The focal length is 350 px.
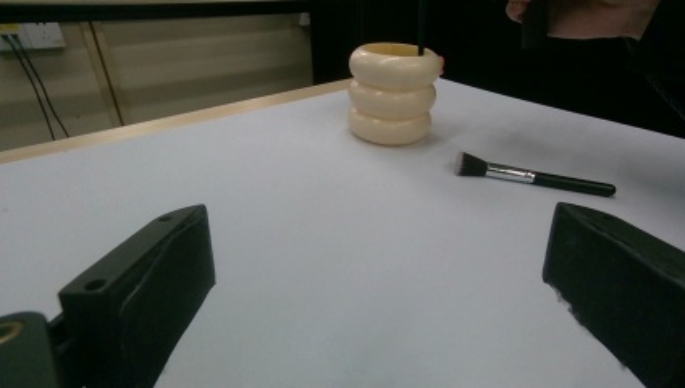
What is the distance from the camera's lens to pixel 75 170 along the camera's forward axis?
1.084 feet

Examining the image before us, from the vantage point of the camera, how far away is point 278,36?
173.7 cm

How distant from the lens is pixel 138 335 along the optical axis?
61 mm

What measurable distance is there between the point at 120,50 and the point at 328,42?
796 millimetres

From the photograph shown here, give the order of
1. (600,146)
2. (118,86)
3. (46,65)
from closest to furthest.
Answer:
(600,146) → (46,65) → (118,86)

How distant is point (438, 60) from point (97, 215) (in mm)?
357

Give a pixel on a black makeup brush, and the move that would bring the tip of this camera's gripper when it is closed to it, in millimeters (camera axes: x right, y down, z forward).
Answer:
(535, 177), offset (180, -25, 230)

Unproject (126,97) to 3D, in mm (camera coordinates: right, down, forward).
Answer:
(-855, -383, 1377)

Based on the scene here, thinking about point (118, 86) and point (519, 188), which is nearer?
point (519, 188)

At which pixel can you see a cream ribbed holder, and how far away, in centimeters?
[396, 91], 37.3 centimeters

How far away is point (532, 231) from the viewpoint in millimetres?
281

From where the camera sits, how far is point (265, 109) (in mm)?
498

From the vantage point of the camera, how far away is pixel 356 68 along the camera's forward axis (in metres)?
0.38

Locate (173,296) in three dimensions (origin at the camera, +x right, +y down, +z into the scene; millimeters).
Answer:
(-35, 21, 73)

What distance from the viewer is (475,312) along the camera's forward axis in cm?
21.1

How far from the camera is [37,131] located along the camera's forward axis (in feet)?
3.96

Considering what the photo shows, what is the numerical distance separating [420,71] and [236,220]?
9.29 inches

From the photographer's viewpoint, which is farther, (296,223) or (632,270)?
(296,223)

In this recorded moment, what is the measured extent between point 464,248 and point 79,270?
0.865 ft
